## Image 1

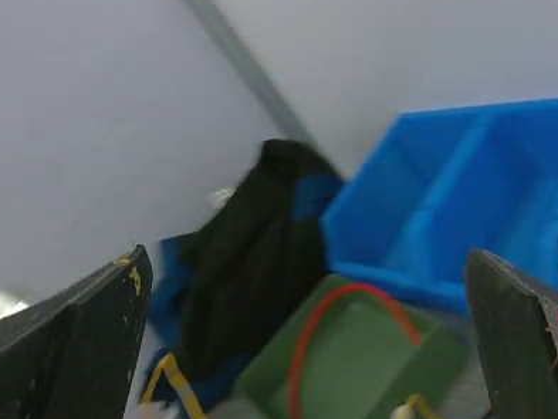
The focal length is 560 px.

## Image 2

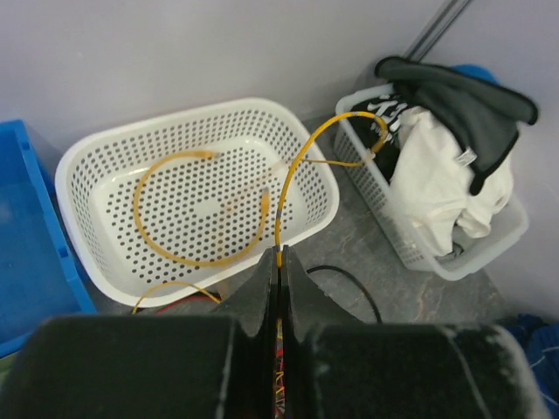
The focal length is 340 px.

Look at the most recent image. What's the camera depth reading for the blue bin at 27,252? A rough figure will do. Roughly 0.43 meters.
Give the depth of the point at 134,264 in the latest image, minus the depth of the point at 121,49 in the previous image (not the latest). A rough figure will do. -0.32 meters.
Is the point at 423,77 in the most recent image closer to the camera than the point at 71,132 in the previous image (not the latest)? Yes.
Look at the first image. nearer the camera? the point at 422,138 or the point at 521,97 The point at 521,97.
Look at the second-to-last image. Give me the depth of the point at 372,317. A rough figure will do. Roughly 0.68 meters.
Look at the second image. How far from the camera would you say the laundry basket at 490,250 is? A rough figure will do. Roughly 0.55 meters.
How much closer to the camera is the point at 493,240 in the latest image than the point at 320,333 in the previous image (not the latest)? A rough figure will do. 0.12 meters.
